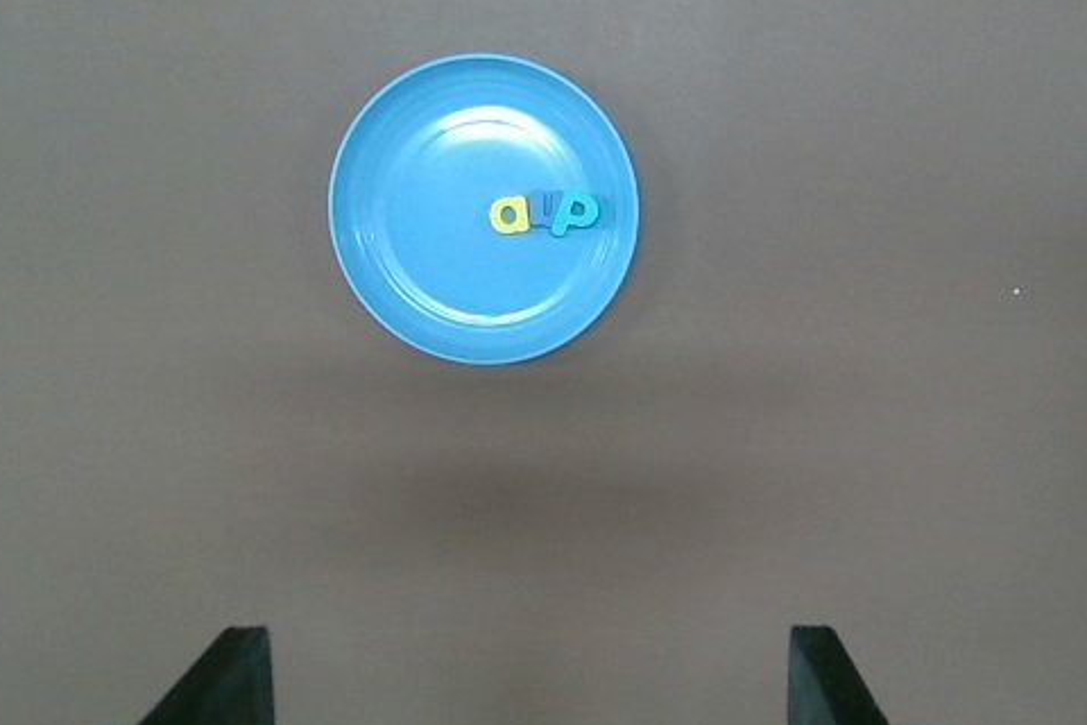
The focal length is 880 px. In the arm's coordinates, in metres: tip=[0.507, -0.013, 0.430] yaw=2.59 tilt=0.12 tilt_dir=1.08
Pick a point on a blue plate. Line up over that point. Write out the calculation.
Blue plate: pixel (422, 273)
Where the gripper would land: (568, 275)
Gap right in the picture ≈ -0.097 m
Gap up in the picture ≈ 0.003 m
Picture right, in the arm's axes = (cos(yaw), sin(yaw)) = (cos(2.59), sin(2.59)) = (-0.852, 0.524)
Picture up, in the arm's axes = (-sin(yaw), cos(yaw)) = (-0.524, -0.852)
Move = gap right · picture right + gap up · picture up = -0.097 · (-0.852, 0.524) + 0.003 · (-0.524, -0.852) = (0.081, -0.053) m
Goal = tip + move = (0.507, -0.013) + (0.081, -0.053) = (0.588, -0.066) m
Length of the move = √(0.081² + (-0.053)²) = 0.097 m
Lined up before moving (within 0.02 m)? 0.097 ≥ 0.02, so no
